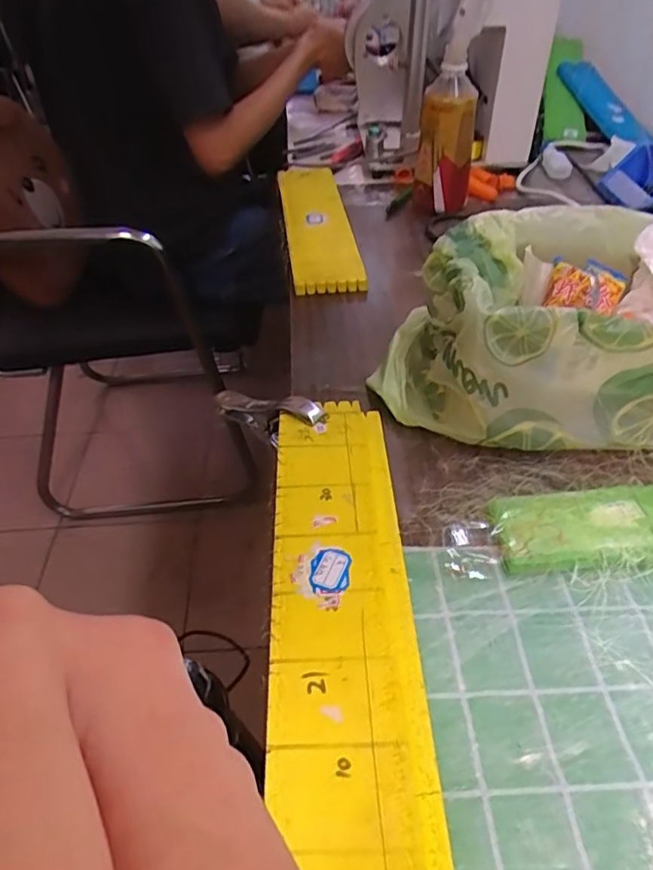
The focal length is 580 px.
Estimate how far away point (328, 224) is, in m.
0.755
